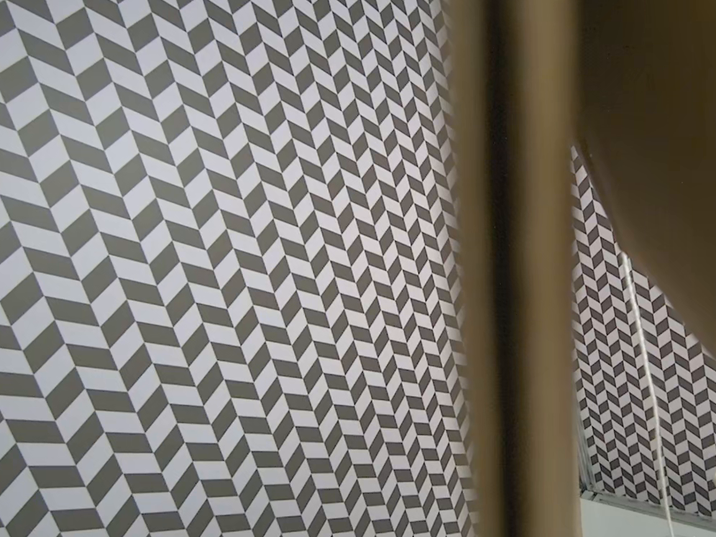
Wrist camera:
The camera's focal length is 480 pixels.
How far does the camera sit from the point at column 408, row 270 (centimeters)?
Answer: 70.8 cm
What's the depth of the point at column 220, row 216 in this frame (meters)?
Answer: 0.581 m
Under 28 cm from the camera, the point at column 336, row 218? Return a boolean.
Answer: false
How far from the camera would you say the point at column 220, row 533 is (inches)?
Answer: 22.8 in
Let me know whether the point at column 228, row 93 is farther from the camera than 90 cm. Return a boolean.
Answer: false
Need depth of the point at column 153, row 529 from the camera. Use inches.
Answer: 21.6 in
